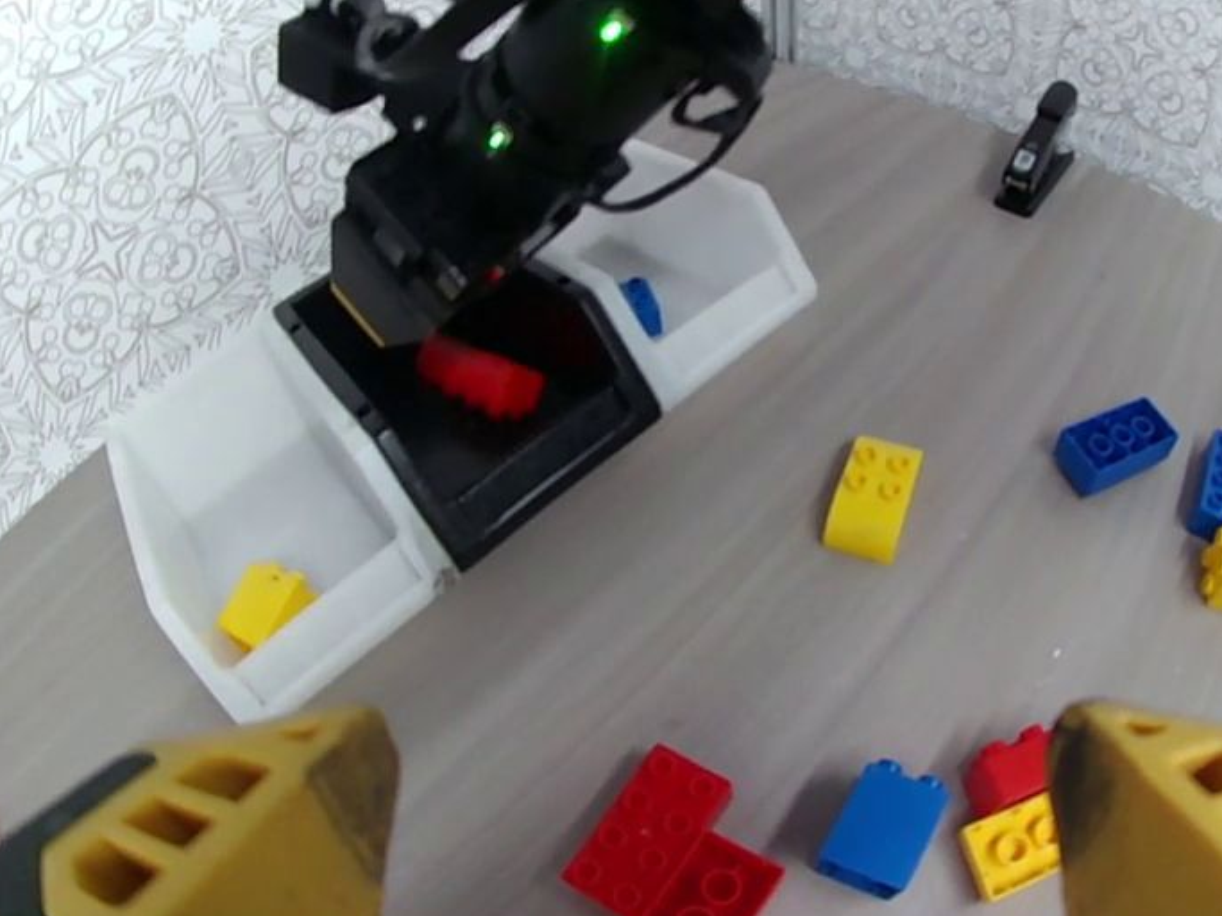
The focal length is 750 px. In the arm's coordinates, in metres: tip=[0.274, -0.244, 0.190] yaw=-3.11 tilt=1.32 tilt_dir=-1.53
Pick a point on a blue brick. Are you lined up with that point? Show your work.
Blue brick: at (877, 843)
Where the gripper would land if lowered vertically: (741, 914)
Error right in the picture ≈ 0.045 m
Error up in the picture ≈ 0.020 m
Picture right, in the arm's axes = (cos(yaw), sin(yaw)) = (cos(-3.11), sin(-3.11)) = (-1.000, -0.032)
Picture up, in the arm's axes = (-sin(yaw), cos(yaw)) = (0.032, -1.000)
Move = error right × picture right + error up × picture up = 0.045 × (-1.000, -0.032) + 0.020 × (0.032, -1.000) = (-0.044, -0.021) m
Goal = tip + move = (0.274, -0.244) + (-0.044, -0.021) = (0.230, -0.265) m
Distance to move = √((-0.044)² + (-0.021)²) = 0.049 m
Lined up (within 0.02 m)? 0.049 ≥ 0.02, so no
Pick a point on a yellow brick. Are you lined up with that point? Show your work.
Yellow brick: at (882, 469)
Where the gripper would land if lowered vertically: (741, 914)
Error right in the picture ≈ 0.070 m
Error up in the picture ≈ 0.189 m
Picture right, in the arm's axes = (cos(yaw), sin(yaw)) = (cos(-3.11), sin(-3.11)) = (-1.000, -0.032)
Picture up, in the arm's axes = (-sin(yaw), cos(yaw)) = (0.032, -1.000)
Move = error right × picture right + error up × picture up = 0.070 × (-1.000, -0.032) + 0.189 × (0.032, -1.000) = (-0.064, -0.191) m
Goal = tip + move = (0.274, -0.244) + (-0.064, -0.191) = (0.210, -0.435) m
Distance to move = √((-0.064)² + (-0.191)²) = 0.201 m
Lined up (within 0.02 m)? 0.201 ≥ 0.02, so no
